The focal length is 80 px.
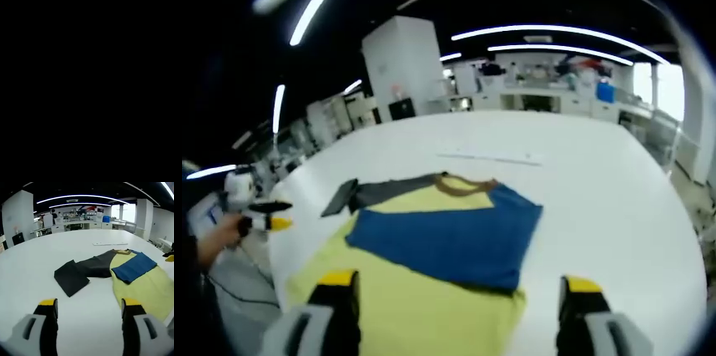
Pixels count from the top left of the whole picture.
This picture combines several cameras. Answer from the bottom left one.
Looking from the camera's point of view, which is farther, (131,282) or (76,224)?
(76,224)

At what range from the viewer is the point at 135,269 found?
0.971ft

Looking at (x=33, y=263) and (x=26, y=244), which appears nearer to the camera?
(x=33, y=263)

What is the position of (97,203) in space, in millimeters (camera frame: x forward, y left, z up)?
(4784, -822, 5594)

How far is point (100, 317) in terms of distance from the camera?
16.4 centimetres

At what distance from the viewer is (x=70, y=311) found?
0.583 feet

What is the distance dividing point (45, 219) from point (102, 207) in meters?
5.814

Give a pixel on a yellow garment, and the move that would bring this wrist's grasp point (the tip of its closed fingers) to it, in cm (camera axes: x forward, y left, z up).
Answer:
(147, 285), offset (10.1, -23.3, -1.7)

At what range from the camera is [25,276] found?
0.277 m

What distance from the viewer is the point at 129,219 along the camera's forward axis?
406.5 centimetres

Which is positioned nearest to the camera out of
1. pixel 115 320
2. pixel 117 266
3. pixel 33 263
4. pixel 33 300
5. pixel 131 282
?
pixel 115 320

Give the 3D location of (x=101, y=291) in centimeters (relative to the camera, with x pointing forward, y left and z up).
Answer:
(23.0, -4.5, -6.9)

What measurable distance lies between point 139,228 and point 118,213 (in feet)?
11.204

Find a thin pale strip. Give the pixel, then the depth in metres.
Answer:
(109, 243), 0.533 metres

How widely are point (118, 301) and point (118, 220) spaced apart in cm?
601.8

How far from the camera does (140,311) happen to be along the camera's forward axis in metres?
0.062

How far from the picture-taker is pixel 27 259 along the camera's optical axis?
0.397 metres

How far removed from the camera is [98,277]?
0.275 metres

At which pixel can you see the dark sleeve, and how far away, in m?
(98, 266), 0.305 m

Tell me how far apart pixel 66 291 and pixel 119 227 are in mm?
3412
